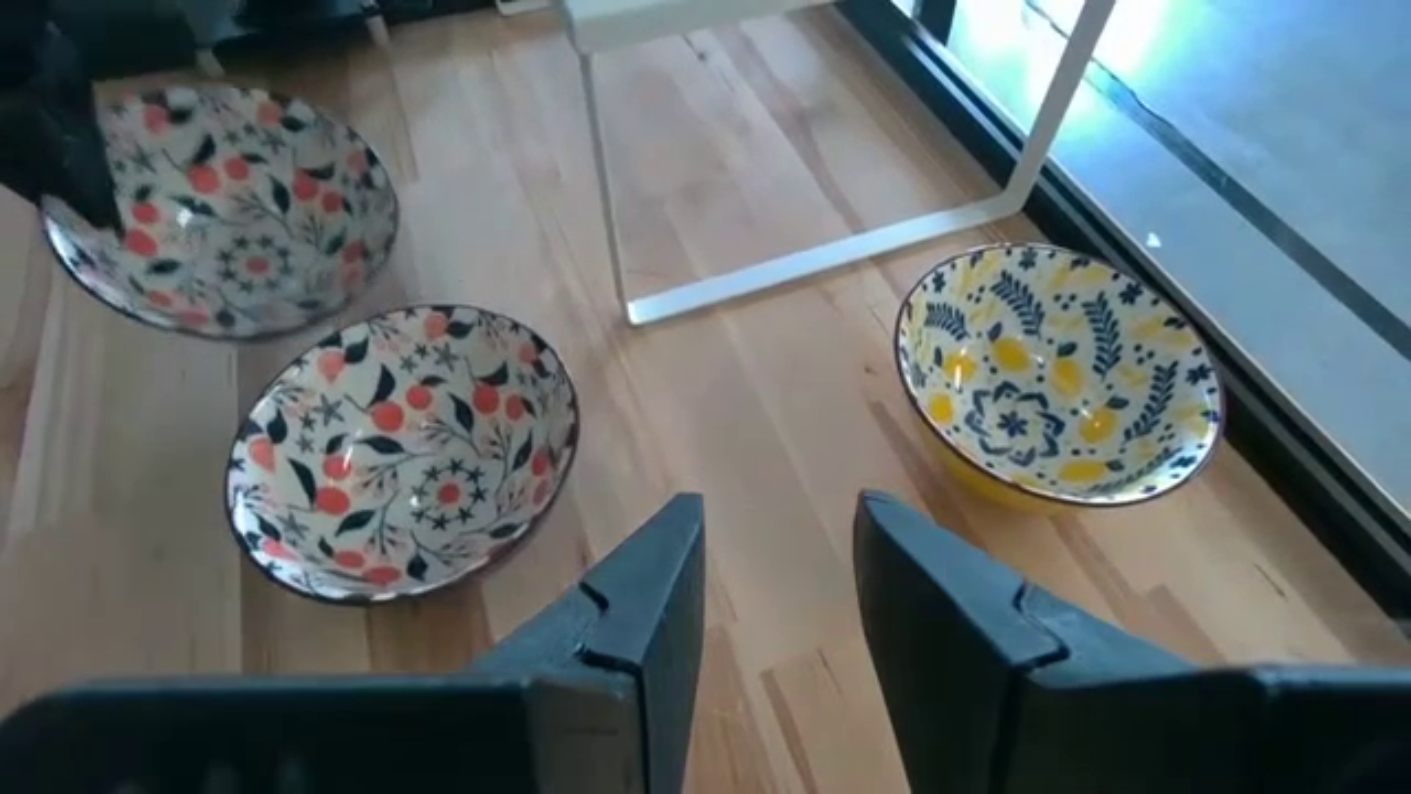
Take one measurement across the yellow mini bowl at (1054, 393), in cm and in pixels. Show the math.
Actual size ≈ 11.9 cm
Edge pixels: (904, 299), (1210, 452)
Size in pixels = √((1210 - 904)² + (452 - 299)²) = 342 px
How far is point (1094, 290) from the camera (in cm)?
29.8
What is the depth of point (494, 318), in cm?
27.8
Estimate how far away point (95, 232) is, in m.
0.278
